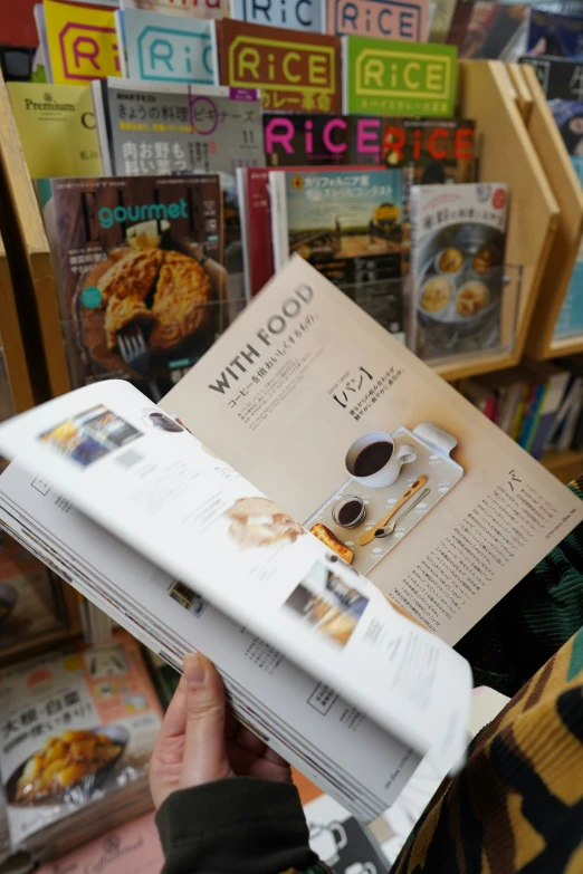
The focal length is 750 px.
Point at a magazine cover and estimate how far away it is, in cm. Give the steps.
Pixel: (139, 275)
Edge pixels: (136, 179), (145, 393)
Size in pixels = √((145 − 136)² + (393 − 179)²) = 214 px
Actual size ≈ 27.0 cm
Distance from the camera = focal length × actual size / size in pixels = 750 × 27.0 / 214 = 94.6 cm
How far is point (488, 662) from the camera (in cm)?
72.9
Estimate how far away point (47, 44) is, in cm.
94.3
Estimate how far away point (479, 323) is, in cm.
120.8
